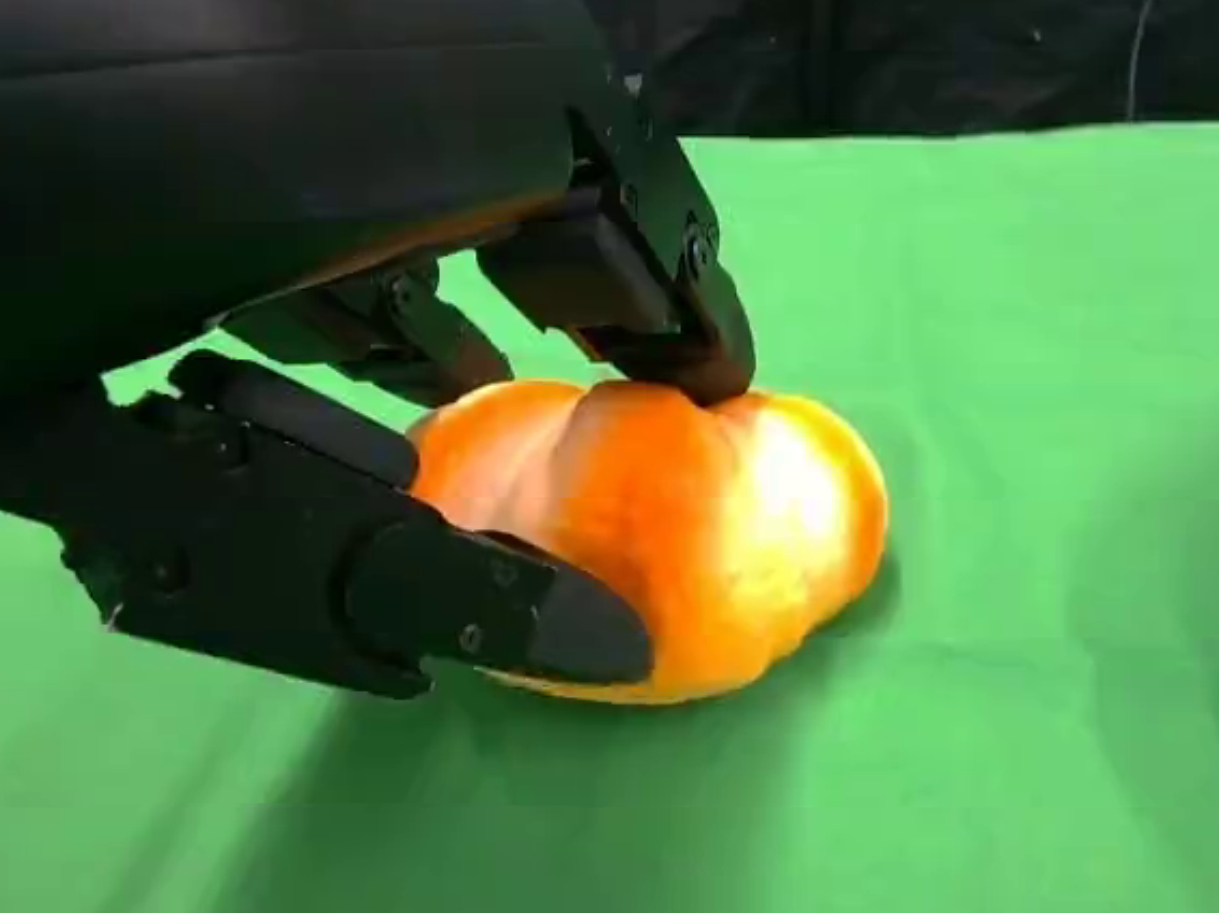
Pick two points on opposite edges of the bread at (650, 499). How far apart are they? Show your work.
Real size ≈ 5.3 cm
Opposite edges: (643, 705), (654, 387)
Apparent size = √((654 - 643)² + (705 - 387)²) = 318 px
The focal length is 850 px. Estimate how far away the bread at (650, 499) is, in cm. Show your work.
Distance = focal length · real size / apparent size = 850 · 5.3 / 318 = 14.2 cm
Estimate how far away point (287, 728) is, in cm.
16.7
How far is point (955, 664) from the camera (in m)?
0.158
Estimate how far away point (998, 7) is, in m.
0.628
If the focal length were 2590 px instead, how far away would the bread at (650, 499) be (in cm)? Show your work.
Distance = focal length · real size / apparent size = 2590 · 5.3 / 318 = 43.2 cm
